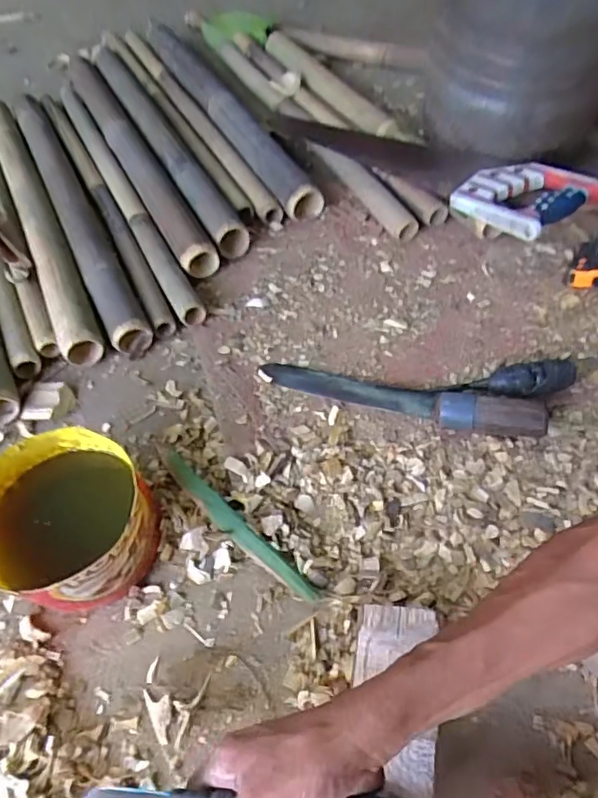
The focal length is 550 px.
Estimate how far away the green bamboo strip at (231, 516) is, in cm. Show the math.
Endpoints: (161, 452), (314, 602)
Actual span ≈ 21.6 cm
Span in the image = √((314 − 161)² + (602 − 452)²) = 214 px
Depth = focal length × actual span ÷ span in the image = 550 × 21.6 ÷ 214 = 55.5 cm
